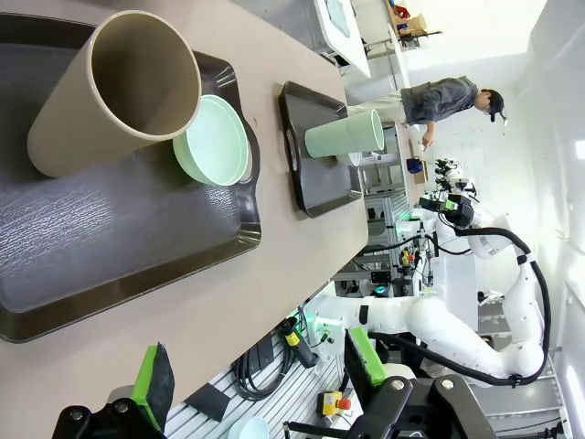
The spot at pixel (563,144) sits 2.93 m from the camera.
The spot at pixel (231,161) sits 0.43 m from the camera.
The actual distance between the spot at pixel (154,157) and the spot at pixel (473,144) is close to 4.98 m.
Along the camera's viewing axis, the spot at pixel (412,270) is 2.53 m out.
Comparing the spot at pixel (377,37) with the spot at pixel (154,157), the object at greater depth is the spot at pixel (377,37).
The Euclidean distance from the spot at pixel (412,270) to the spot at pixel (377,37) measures 3.12 m.
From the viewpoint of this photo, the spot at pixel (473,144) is 4.23 m away.
